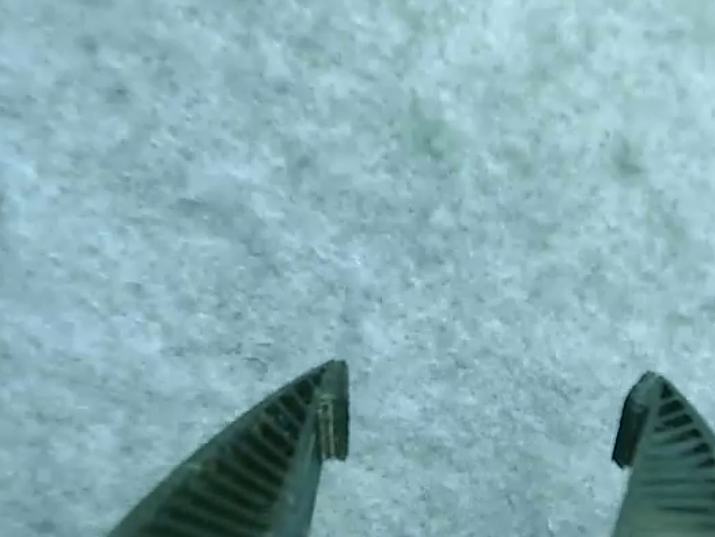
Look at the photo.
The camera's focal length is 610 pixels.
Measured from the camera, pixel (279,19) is 13 cm away.
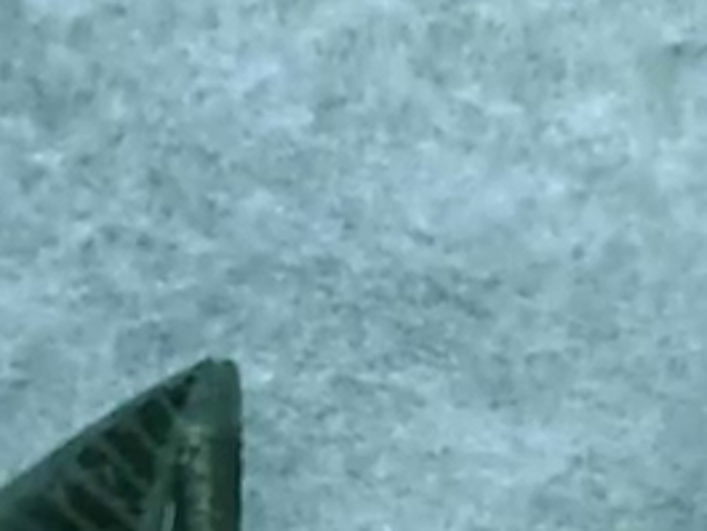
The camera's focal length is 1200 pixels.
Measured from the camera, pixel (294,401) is 13 cm away.
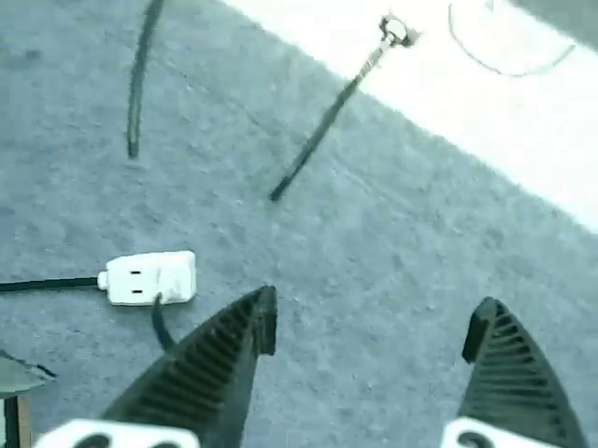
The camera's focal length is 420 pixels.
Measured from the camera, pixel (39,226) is 26 cm away.
